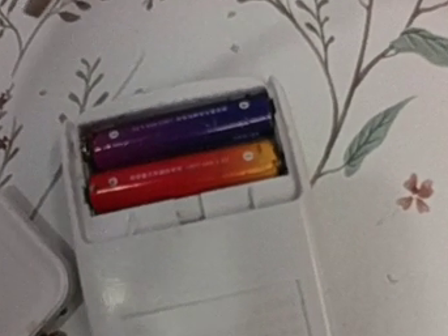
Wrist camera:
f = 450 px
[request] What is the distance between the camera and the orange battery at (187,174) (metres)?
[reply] The camera is 0.097 m from the orange battery at (187,174).
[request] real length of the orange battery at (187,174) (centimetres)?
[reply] My estimate is 4.3 cm.
